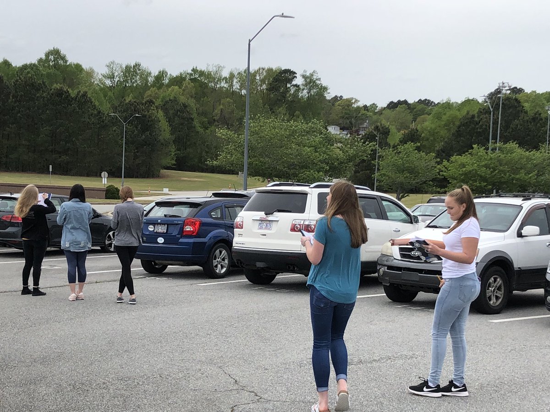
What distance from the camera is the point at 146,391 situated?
548 cm

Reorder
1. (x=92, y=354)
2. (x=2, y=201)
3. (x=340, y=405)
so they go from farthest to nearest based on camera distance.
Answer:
(x=2, y=201) > (x=92, y=354) > (x=340, y=405)

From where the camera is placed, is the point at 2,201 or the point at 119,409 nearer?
the point at 119,409

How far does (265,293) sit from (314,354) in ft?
22.0

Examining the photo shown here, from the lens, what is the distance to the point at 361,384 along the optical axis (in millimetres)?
5816

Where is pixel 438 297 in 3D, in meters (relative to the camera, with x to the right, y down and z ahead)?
(1.38, 0.77, 5.63)

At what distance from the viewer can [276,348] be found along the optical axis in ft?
23.5

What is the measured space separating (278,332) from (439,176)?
190 feet

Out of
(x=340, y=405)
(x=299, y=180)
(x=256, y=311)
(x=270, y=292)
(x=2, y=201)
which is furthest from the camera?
(x=299, y=180)

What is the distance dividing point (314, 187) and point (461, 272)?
6185mm

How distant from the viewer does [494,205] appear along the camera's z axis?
10.7 metres

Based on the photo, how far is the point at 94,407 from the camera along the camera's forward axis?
5027mm

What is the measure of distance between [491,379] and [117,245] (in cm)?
597

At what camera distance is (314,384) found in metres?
5.77

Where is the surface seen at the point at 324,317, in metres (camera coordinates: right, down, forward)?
(0.35, 0.80, 4.81)

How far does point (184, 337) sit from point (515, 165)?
4313 centimetres

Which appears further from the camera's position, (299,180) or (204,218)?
(299,180)

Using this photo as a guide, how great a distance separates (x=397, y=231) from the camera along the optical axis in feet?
41.5

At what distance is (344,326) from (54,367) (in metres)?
2.88

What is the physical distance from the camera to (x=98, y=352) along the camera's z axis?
22.4 feet

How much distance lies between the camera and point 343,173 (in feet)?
148

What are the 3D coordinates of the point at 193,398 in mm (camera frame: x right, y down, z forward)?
(-649, 1529, 5301)
